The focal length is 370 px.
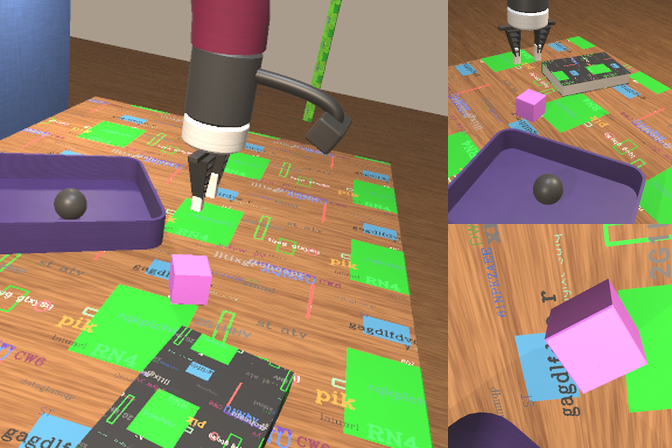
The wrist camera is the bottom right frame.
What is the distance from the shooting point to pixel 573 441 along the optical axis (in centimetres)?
28.7

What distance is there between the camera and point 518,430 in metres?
0.283

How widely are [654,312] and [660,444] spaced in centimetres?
11.1

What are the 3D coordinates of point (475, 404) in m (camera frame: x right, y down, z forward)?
(-0.060, 0.049, 0.275)

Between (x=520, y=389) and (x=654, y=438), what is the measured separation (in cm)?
10.7

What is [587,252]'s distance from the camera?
0.217 m

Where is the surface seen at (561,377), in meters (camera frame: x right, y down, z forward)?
(0.001, 0.029, 0.260)

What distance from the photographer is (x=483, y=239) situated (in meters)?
0.218

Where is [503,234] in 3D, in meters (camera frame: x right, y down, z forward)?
(-0.033, -0.058, 0.216)

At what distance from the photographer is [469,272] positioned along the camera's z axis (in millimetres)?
228

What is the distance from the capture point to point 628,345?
19.8 cm

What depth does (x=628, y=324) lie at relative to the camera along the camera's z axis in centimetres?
20.6

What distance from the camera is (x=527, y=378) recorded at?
0.860ft

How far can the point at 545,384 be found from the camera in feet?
0.864
